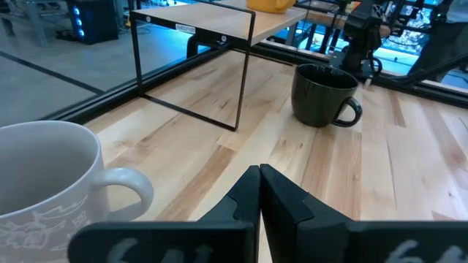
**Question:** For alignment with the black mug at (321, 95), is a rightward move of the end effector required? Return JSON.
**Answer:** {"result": true}

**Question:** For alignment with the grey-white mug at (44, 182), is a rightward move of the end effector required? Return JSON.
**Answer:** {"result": false}

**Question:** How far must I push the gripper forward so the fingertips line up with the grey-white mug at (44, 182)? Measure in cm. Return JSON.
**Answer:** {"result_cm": 10.0}

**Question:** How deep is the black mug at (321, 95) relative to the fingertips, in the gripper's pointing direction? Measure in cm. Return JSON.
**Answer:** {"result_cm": 28.6}

